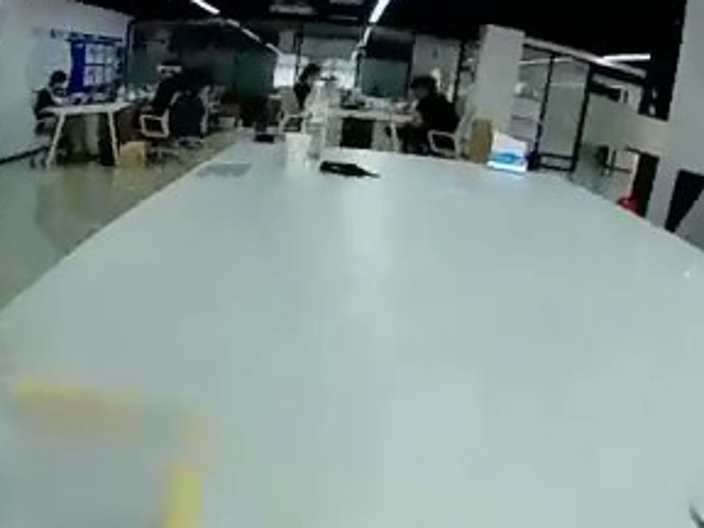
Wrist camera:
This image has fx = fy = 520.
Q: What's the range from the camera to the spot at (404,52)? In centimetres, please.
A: 595.0cm.
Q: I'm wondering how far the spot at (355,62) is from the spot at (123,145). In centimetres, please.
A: 293.9cm.
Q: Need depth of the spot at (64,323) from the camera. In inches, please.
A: 16.4in.
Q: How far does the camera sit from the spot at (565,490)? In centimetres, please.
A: 27.4cm.
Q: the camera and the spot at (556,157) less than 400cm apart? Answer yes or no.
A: No.
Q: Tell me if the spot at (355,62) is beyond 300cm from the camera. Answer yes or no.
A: Yes.
